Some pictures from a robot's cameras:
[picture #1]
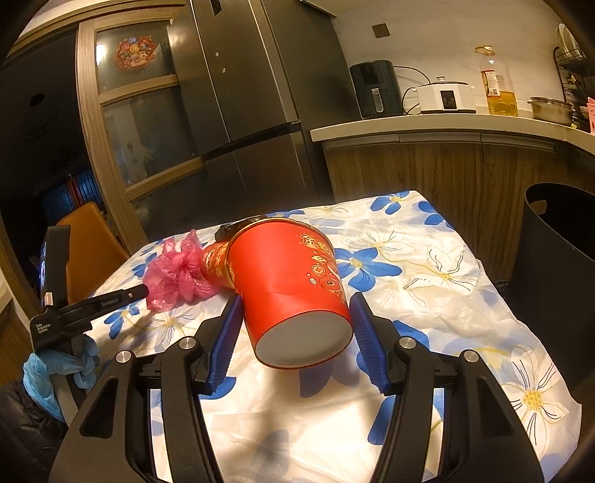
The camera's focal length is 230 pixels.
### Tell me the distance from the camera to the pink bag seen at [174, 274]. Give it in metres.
0.259

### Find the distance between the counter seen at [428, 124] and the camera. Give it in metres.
0.565

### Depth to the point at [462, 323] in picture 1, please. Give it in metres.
0.147

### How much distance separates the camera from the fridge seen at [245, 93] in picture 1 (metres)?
0.774

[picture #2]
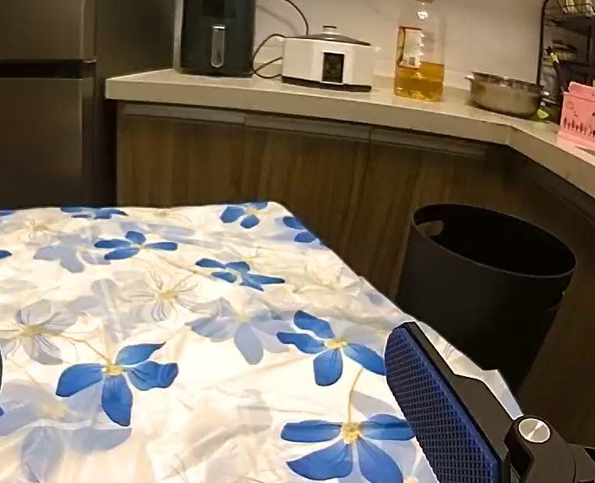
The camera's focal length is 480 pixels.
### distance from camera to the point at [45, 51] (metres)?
0.885

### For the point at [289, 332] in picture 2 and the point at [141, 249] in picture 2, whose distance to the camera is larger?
point at [141, 249] in picture 2

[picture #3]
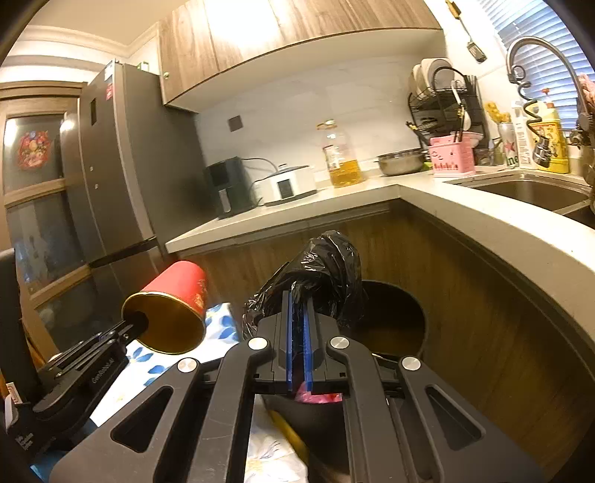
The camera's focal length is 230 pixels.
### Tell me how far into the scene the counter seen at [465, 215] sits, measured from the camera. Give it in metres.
0.279

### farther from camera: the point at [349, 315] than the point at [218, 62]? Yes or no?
No.

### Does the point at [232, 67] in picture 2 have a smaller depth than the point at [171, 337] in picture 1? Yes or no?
No.

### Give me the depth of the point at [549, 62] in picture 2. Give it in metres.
1.446

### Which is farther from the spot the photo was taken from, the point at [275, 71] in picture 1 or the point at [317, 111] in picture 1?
point at [317, 111] in picture 1

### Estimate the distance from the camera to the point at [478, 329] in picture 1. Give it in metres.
0.135

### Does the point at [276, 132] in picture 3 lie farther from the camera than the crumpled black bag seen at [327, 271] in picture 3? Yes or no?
Yes.

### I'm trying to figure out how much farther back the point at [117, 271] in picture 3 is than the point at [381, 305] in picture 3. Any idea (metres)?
0.578

